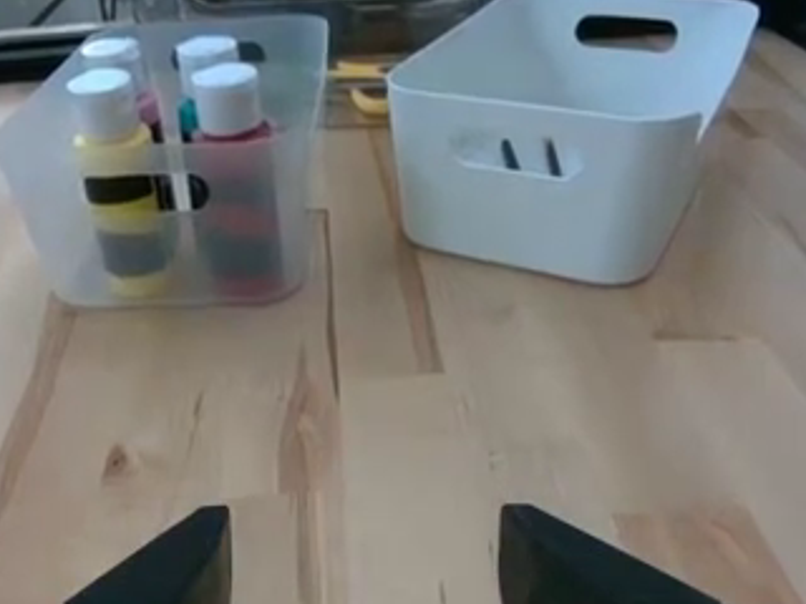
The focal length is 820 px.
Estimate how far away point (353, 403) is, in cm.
32.1
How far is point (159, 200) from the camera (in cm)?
35.8
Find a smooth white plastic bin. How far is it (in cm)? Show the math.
Pixel: (479, 205)
Endpoints: (391, 123), (700, 143)
Size in the image = sqrt((700 - 391)**2 + (143 - 123)**2) = 310 px
Real size ~ 12.9 cm
Distance from the camera = focal length * real size / size in the image = 820 * 12.9 / 310 = 34.1 cm
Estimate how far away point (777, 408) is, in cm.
29.9
